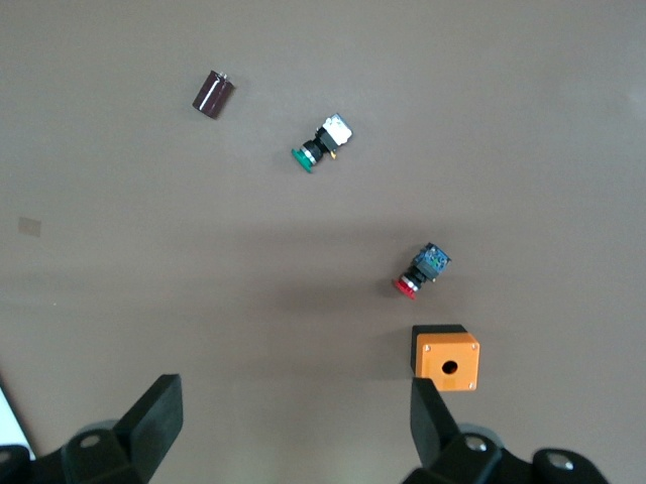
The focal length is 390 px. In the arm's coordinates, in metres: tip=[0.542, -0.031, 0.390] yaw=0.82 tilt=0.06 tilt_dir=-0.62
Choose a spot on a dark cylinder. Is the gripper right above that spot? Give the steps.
Dark cylinder: at (216, 90)
Spot straight below the gripper: (312, 235)
Gap right in the picture: about -0.117 m
Gap up in the picture: about 0.192 m
Picture right, in the arm's axes = (cos(yaw), sin(yaw)) = (cos(0.82), sin(0.82)) = (0.682, 0.731)
Picture up, in the arm's axes = (-sin(yaw), cos(yaw)) = (-0.731, 0.682)
Move = gap right * picture right + gap up * picture up = -0.117 * (0.682, 0.731) + 0.192 * (-0.731, 0.682) = (-0.220, 0.045) m
Target = tip + move = (0.542, -0.031) + (-0.220, 0.045) = (0.322, 0.014) m
Distance to move = sqrt((-0.220)^2 + 0.045^2) = 0.225 m
Lined up (within 0.02 m)? 0.225 >= 0.02, so no
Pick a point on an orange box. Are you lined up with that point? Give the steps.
Orange box: at (445, 352)
Spot straight below the gripper: (312, 235)
Gap right in the picture: about 0.178 m
Gap up in the picture: about -0.153 m
Picture right, in the arm's axes = (cos(yaw), sin(yaw)) = (cos(0.82), sin(0.82)) = (0.682, 0.731)
Picture up, in the arm's axes = (-sin(yaw), cos(yaw)) = (-0.731, 0.682)
Move = gap right * picture right + gap up * picture up = 0.178 * (0.682, 0.731) + (-0.153) * (-0.731, 0.682) = (0.233, 0.026) m
Target = tip + move = (0.542, -0.031) + (0.233, 0.026) = (0.775, -0.005) m
Distance to move = sqrt(0.233^2 + 0.026^2) = 0.234 m
Lined up (within 0.02 m)? 0.234 >= 0.02, so no
